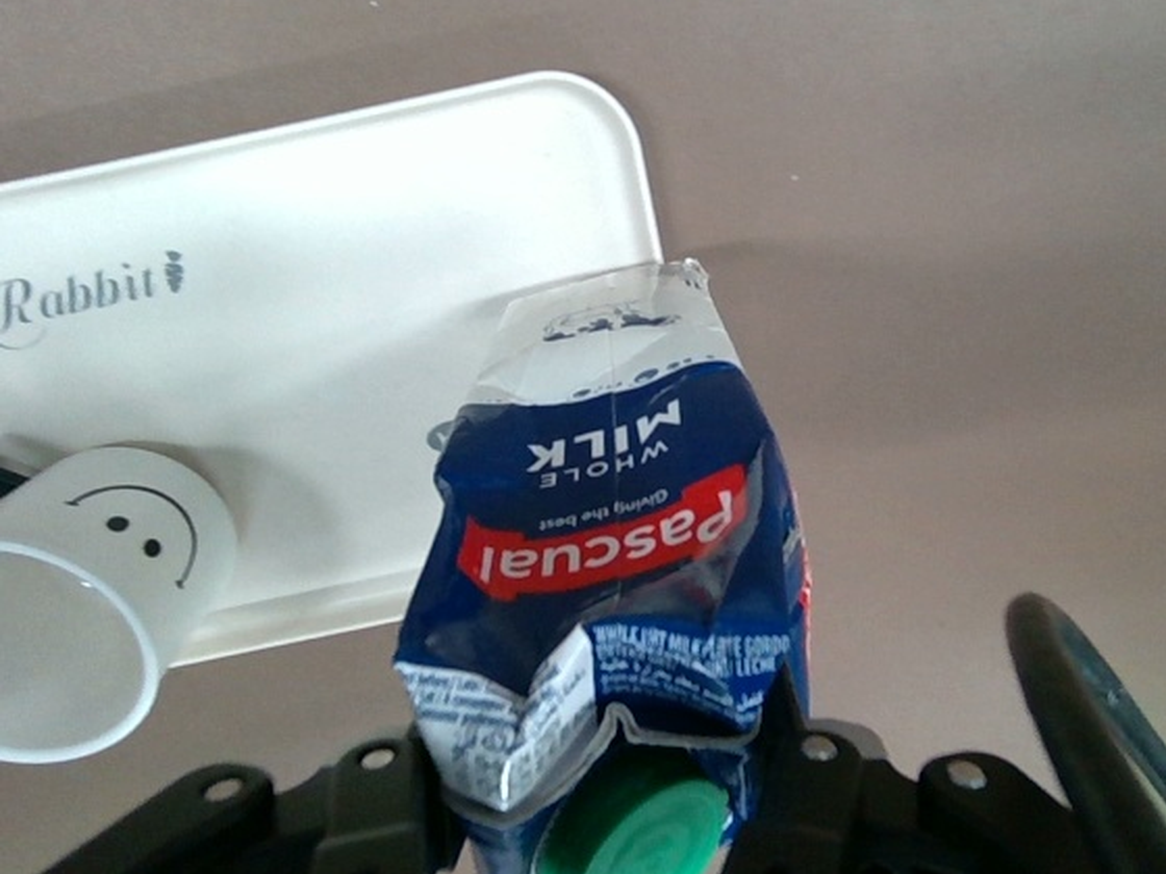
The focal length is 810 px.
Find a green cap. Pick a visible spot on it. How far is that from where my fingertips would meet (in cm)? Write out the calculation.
Where the fingertips would meet: at (618, 677), depth ≈ 16.4 cm
Green cap: at (636, 823), depth ≈ 11.1 cm
Forward = object depth - fingertip depth = 11.1 - 16.4 = -5.3 cm
Right of the fingertips ≈ 0.6 cm
Down from the fingertips ≈ 0.1 cm
Straight-line distance = √(forward² + right² + down²) = √((-5.3)² + 0.6² + 0.1²) = 5.3 cm
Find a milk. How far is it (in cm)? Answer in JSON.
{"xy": [617, 548], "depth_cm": 12.5}
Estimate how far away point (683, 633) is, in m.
0.110
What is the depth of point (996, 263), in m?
0.354
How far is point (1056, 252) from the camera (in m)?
0.354
